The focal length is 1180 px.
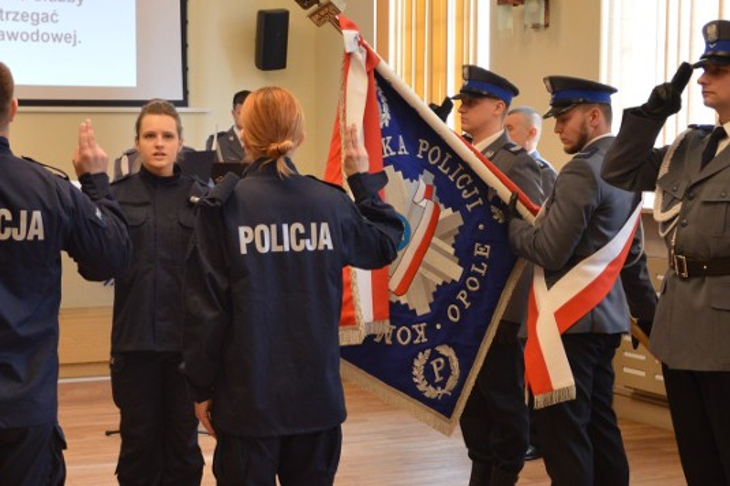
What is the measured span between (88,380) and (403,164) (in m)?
4.75

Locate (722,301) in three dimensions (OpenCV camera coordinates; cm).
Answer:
(96, 16, 324)

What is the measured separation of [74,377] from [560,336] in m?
4.90

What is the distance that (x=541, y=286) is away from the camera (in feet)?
12.3

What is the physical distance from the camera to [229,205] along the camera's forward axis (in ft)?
9.09

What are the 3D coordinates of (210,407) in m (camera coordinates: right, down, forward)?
(-0.37, 0.40, 2.84)

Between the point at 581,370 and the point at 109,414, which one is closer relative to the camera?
the point at 581,370

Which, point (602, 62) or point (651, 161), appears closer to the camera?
point (651, 161)

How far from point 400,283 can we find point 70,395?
4.12m

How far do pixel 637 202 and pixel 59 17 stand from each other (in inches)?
218

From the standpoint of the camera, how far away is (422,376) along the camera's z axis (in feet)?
12.3

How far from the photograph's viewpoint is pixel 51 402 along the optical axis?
2592 mm

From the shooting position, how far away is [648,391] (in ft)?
20.4

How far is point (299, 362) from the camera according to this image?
2790 millimetres

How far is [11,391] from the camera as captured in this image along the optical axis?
2.50 meters

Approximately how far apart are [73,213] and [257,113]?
51cm

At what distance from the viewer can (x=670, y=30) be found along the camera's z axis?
242 inches

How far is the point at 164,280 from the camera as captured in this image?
3.91 metres

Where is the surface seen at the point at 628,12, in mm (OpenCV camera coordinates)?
(1376, -1205, 6318)

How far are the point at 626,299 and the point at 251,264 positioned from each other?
1.86 metres

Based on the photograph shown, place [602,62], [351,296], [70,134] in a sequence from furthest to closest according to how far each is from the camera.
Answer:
[70,134] → [602,62] → [351,296]

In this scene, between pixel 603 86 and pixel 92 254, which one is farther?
pixel 603 86

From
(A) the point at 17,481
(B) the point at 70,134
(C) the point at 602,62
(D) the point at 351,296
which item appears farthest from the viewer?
(B) the point at 70,134
